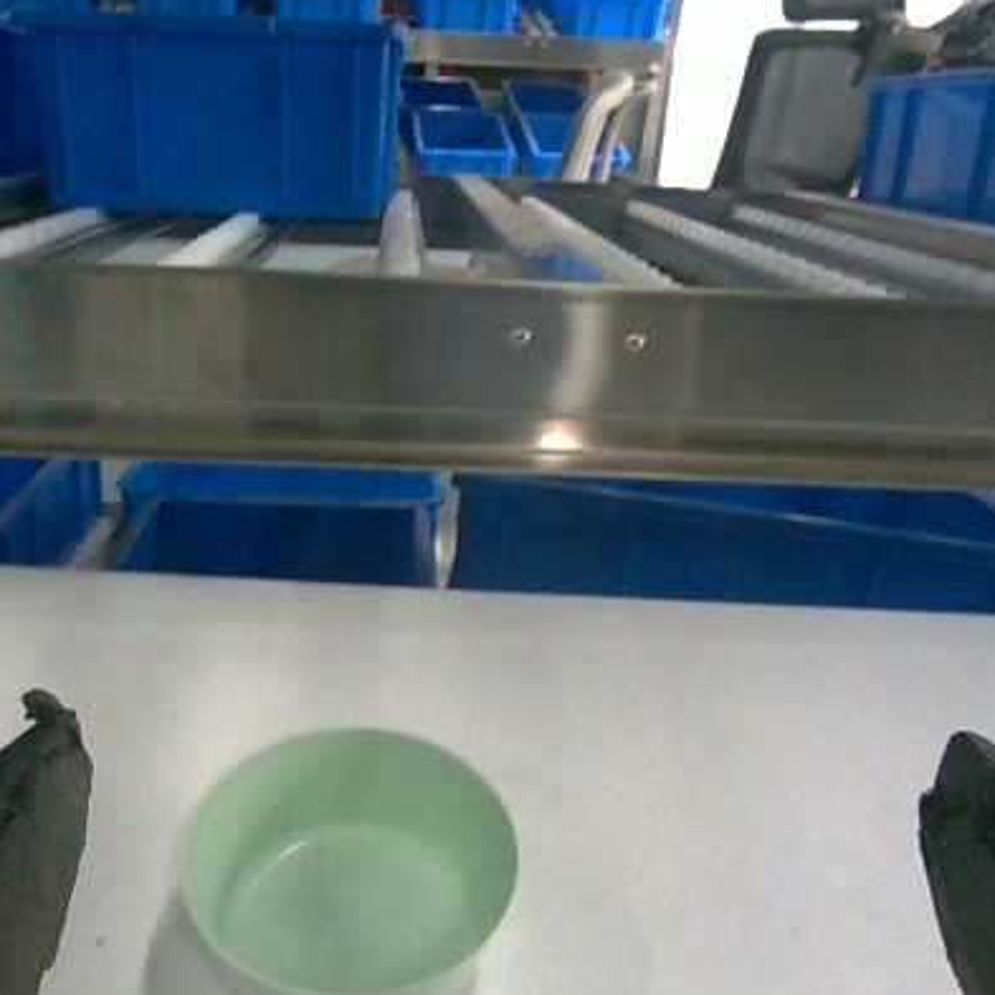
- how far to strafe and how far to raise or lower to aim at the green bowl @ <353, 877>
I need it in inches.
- 1.5 inches to the left, then 10.0 inches down
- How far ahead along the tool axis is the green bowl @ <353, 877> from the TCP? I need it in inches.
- 7.8 inches
